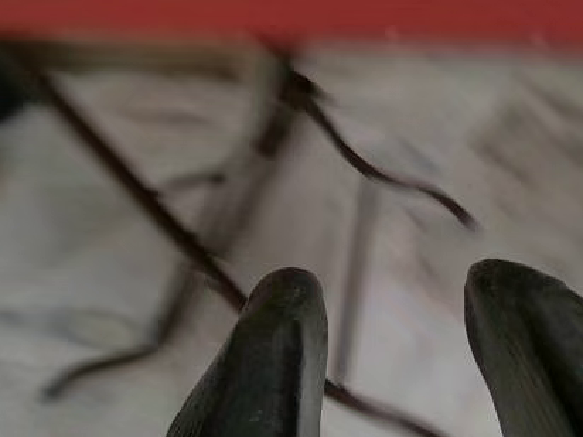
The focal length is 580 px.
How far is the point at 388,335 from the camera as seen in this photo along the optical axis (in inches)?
35.79

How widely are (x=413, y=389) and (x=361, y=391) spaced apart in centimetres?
7.9

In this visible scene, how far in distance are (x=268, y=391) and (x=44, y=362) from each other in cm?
96.3

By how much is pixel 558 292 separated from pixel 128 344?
0.925m

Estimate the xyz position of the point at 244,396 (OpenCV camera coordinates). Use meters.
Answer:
(-0.005, 0.019, 0.062)

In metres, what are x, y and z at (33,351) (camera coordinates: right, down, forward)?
(-0.407, 0.212, 0.938)

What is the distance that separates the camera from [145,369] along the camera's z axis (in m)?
0.899

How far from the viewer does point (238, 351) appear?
0.070 m

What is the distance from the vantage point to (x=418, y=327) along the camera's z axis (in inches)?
36.13

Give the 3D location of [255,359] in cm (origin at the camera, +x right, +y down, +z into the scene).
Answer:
(-0.4, 1.7, 6.7)

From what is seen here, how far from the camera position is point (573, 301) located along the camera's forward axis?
2.86 inches

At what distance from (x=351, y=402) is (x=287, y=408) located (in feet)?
2.630

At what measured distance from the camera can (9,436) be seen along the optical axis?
0.860 meters

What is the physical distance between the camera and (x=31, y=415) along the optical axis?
0.875 meters

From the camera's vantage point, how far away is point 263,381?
0.064 meters

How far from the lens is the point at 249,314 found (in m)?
0.079
